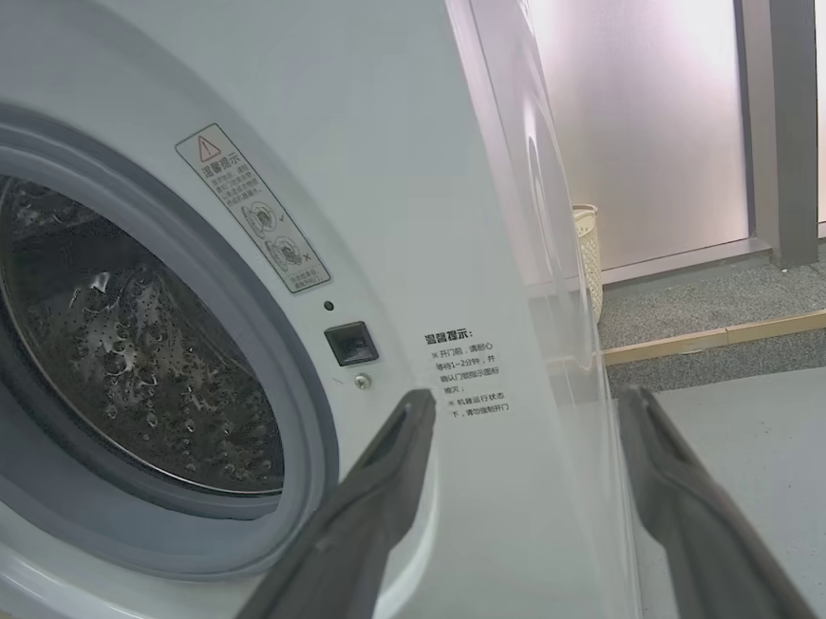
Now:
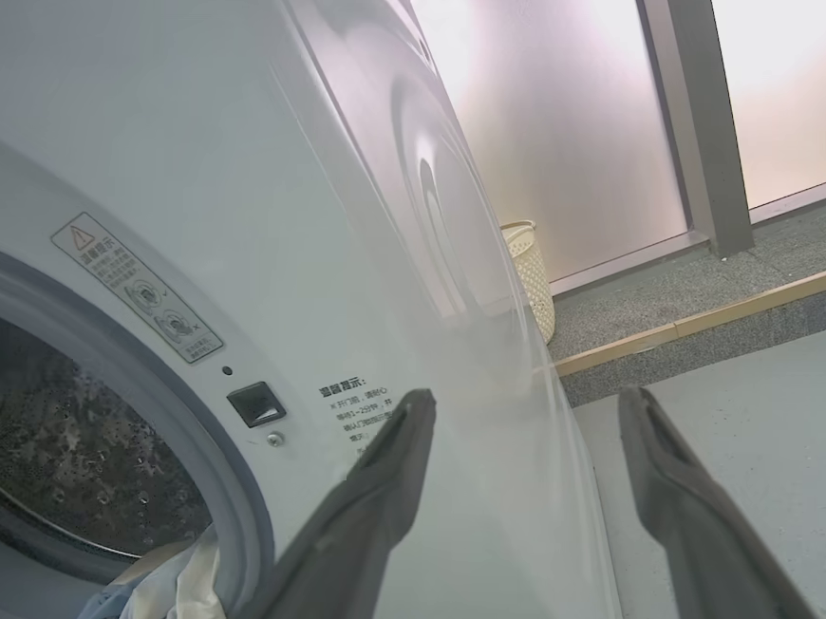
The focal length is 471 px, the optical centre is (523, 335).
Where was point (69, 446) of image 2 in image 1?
[126, 366]
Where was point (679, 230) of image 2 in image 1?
[740, 235]
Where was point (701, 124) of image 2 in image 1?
[782, 128]
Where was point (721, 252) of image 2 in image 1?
[782, 263]
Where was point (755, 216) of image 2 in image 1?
[823, 231]
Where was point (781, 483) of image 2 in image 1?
[819, 506]
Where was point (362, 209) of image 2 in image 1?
[500, 156]
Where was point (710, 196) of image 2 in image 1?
[779, 204]
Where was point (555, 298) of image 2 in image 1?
[605, 287]
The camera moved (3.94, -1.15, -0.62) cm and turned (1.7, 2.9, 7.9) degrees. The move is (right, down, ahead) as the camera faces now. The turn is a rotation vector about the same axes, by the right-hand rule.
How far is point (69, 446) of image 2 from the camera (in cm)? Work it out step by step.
Match in image 1: (126, 366)
Lens distortion: too large to triangulate
Depth ≈ 51.9 cm
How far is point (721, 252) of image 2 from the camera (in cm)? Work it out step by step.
Match in image 1: (782, 263)
Lens distortion: small
With the camera's turn undone = (782, 263) rotated by (-1.7, -2.9, -7.9) degrees = (740, 247)
Parallax in x = 740 - 721 = 19 px
Pixels from centre = 740 - 523 = 217 px
Depth = (focal length * move right - pixels from centre * move ahead) / parallax = (471 * 3.94 - 217 * (-0.62)) / 19 = (1855.74 - (-134.54)) / 19 = 1990.28 / 19 = 104.8 cm
